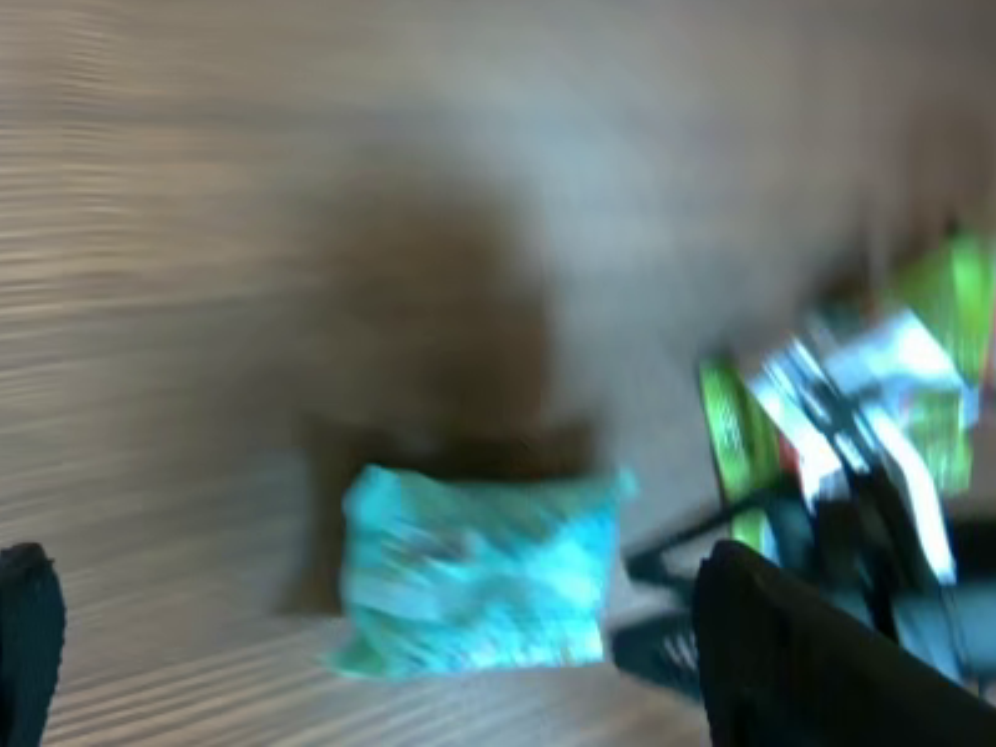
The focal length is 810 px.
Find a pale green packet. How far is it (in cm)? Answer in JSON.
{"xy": [476, 563], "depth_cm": 28.3}
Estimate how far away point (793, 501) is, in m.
0.296
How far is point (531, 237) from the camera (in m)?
0.309
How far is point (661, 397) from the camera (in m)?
0.359
